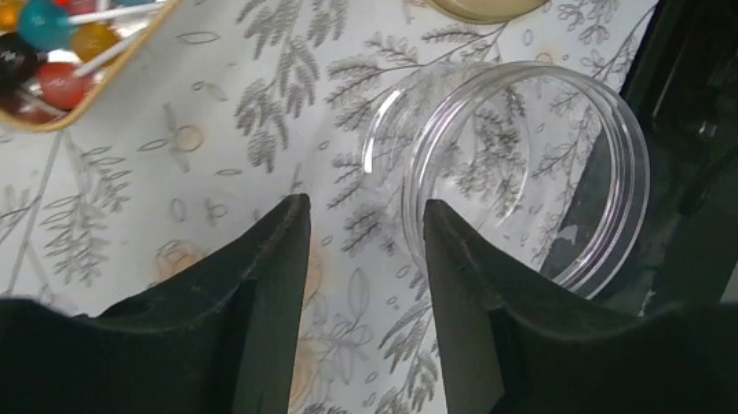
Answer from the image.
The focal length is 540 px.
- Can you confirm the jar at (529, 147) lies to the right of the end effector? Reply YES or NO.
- YES
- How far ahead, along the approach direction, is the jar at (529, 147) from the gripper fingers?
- 6.9 cm
